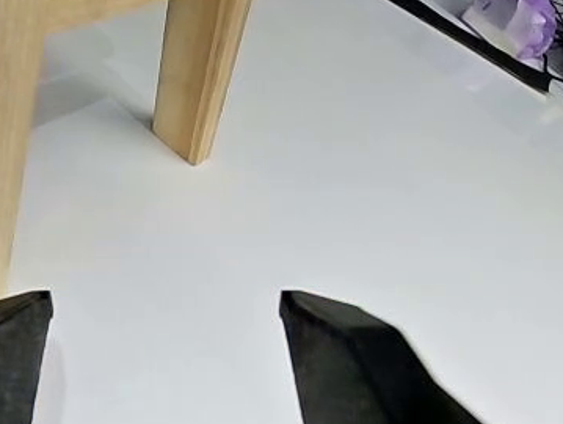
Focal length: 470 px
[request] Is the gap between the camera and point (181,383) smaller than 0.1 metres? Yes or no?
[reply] No
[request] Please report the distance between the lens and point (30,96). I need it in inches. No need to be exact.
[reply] Looks like 5 inches.
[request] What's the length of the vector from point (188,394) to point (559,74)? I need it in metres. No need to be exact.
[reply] I get 0.62 metres.
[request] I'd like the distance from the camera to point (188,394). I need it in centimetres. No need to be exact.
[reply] Maybe 16 centimetres.
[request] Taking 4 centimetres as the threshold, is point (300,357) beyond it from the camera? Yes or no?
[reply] Yes
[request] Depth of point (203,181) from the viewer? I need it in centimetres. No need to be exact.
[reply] Maybe 25 centimetres.
